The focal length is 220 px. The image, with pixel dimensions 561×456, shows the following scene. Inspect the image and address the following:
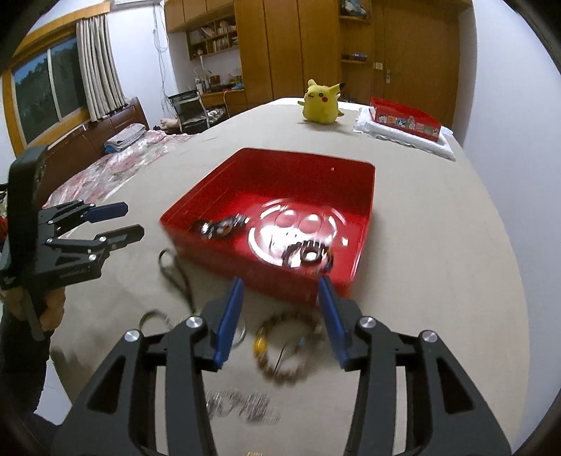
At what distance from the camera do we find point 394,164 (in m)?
0.451

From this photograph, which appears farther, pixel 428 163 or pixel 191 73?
pixel 191 73

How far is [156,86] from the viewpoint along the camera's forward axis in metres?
2.096

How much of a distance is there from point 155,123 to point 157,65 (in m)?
0.907

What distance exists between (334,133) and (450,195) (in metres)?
0.384

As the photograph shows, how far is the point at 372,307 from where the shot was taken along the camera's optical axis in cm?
21.6

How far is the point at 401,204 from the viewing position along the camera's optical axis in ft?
1.117

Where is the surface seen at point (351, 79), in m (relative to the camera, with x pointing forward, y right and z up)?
(1.776, 0.738, 1.587)

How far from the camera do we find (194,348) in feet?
0.207

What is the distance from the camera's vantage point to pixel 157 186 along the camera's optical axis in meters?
0.458

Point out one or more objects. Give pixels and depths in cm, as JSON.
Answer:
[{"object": "yellow bead", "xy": [260, 345], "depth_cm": 18.8}]

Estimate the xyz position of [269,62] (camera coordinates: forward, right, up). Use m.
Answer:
(1.756, -0.126, 1.761)

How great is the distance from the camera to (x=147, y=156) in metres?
1.568

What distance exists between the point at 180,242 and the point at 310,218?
0.193 meters

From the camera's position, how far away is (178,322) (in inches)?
8.52

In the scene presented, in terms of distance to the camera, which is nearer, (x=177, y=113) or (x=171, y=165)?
(x=171, y=165)

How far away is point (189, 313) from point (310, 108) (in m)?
0.691

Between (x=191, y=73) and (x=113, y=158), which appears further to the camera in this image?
(x=191, y=73)
